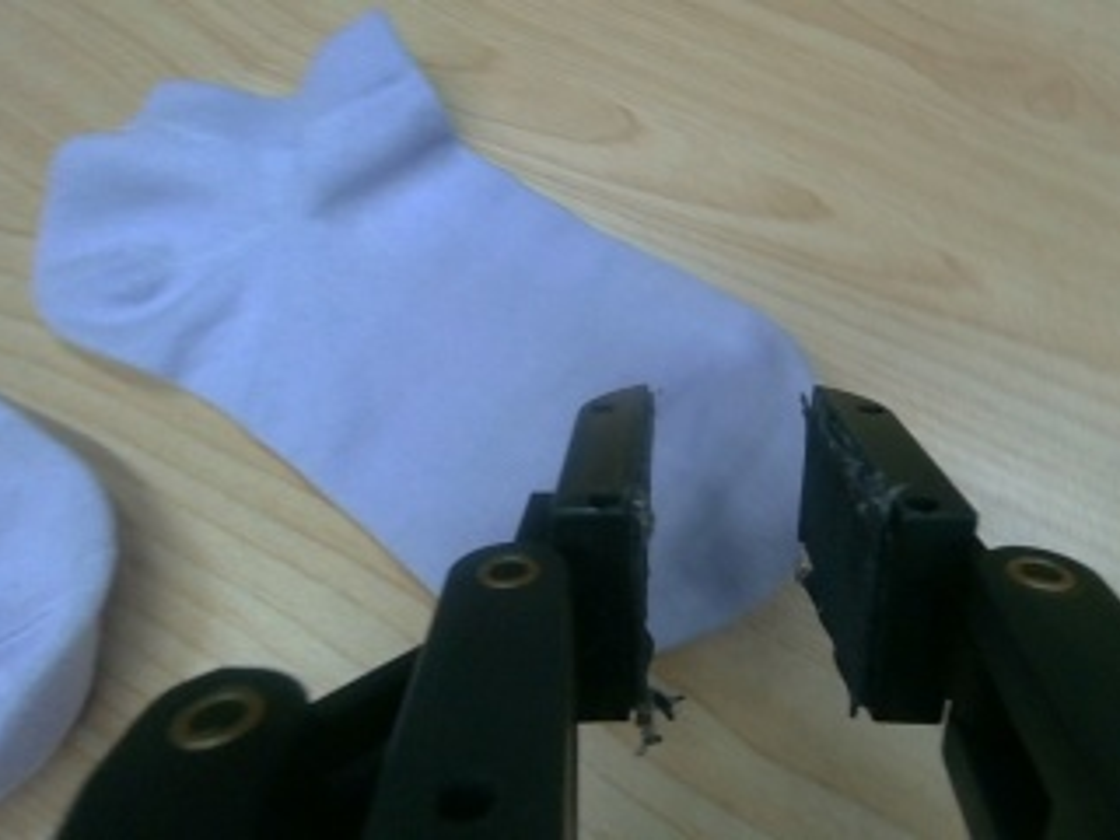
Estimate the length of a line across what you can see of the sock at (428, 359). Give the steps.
Physical span ≈ 8.3 cm
Endpoints: (333, 499), (541, 196)
Apparent span = √((541 − 333)² + (499 − 196)²) = 368 px
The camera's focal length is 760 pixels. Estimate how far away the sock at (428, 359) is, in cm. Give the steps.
Depth = focal length × physical span / apparent span = 760 × 8.3 / 368 = 17.1 cm
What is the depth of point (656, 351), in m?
0.166
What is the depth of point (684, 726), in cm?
14.3
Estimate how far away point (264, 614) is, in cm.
14.9
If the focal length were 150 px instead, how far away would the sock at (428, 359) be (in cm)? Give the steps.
Depth = focal length × physical span / apparent span = 150 × 8.3 / 368 = 3.4 cm
